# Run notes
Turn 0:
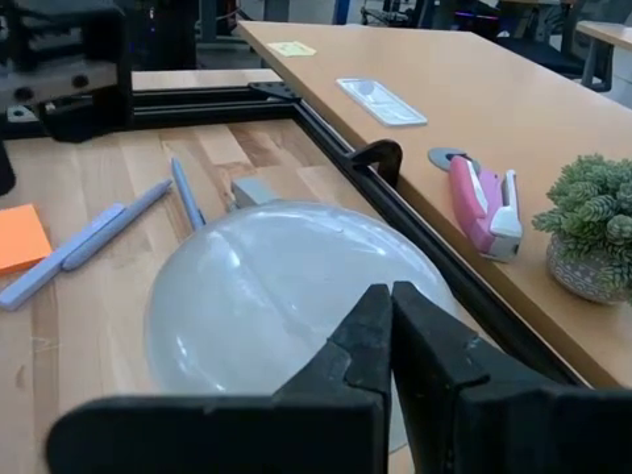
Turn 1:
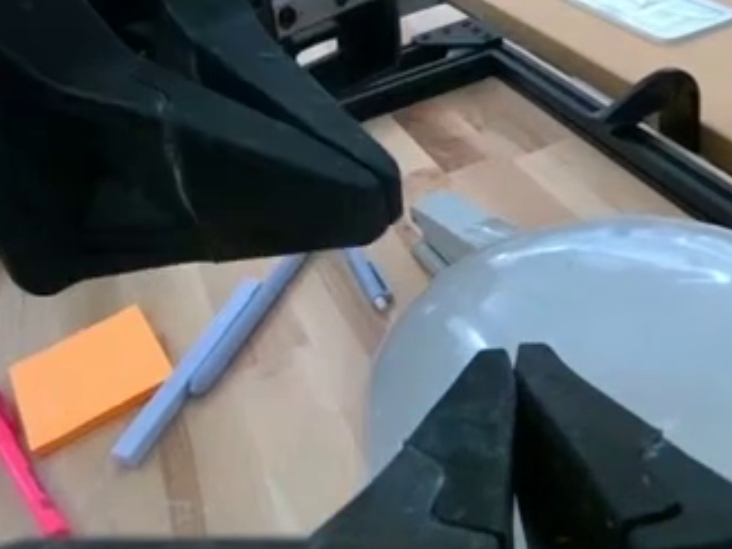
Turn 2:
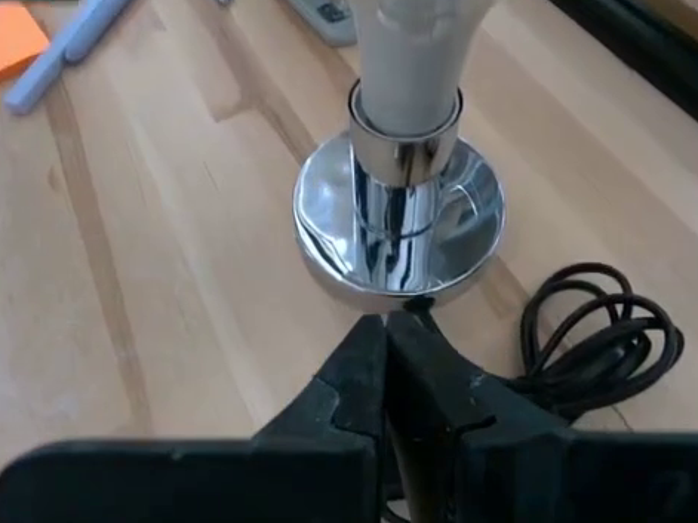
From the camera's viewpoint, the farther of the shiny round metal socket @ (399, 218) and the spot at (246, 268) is the spot at (246, 268).
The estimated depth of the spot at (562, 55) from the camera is 0.29 m.
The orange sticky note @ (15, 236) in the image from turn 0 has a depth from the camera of 0.35 m.
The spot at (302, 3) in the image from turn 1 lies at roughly 0.19 m from the camera.
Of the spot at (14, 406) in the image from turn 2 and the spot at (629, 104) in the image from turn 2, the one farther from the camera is the spot at (629, 104) in the image from turn 2.
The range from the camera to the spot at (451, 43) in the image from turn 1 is 0.60 m.
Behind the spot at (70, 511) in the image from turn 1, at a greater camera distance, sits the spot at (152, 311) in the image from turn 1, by 0.10 m.
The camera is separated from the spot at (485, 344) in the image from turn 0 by 0.07 m.
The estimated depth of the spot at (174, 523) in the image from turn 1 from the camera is 0.33 m.
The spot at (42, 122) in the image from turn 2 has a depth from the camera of 0.27 m.
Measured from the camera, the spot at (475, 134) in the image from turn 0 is 0.66 m away.
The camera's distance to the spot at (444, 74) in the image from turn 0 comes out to 0.88 m.
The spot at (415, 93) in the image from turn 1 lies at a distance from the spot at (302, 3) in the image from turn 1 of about 0.40 m.
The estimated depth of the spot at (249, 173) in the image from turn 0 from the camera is 0.48 m.
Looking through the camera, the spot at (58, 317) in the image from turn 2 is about 0.22 m away.
